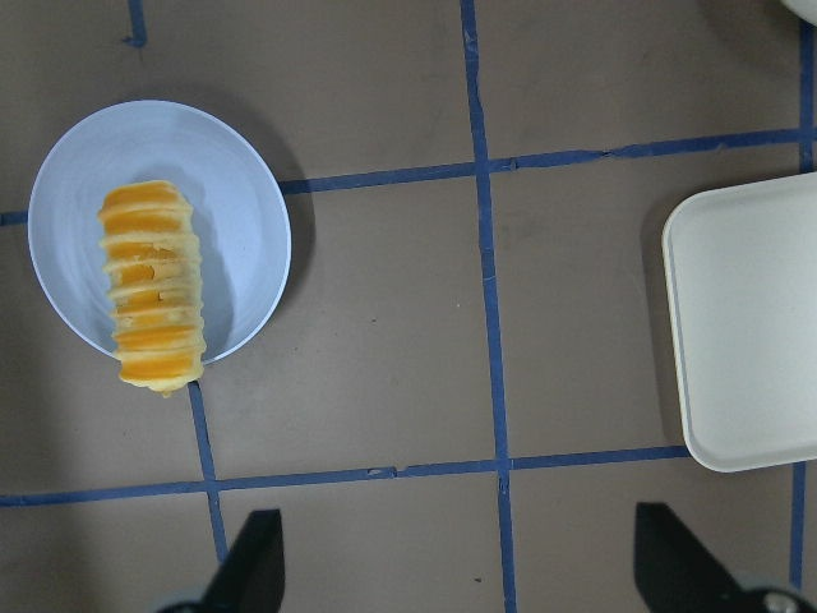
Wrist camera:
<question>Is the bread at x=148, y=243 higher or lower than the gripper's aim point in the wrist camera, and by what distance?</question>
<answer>It's 7.3cm up.</answer>
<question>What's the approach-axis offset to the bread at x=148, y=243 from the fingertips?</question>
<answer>Estimated 27.0cm.</answer>
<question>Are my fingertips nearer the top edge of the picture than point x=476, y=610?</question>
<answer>Yes.</answer>
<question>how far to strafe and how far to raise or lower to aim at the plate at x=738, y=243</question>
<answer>Shift it 23.3cm right and 7.3cm up.</answer>
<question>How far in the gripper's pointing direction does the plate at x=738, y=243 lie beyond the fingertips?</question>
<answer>Around 29.6cm to go.</answer>
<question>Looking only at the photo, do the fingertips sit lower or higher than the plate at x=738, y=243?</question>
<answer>The fingertips are lower in the photo.</answer>
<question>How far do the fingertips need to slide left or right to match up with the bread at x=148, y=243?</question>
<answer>Just about 19.9cm left.</answer>
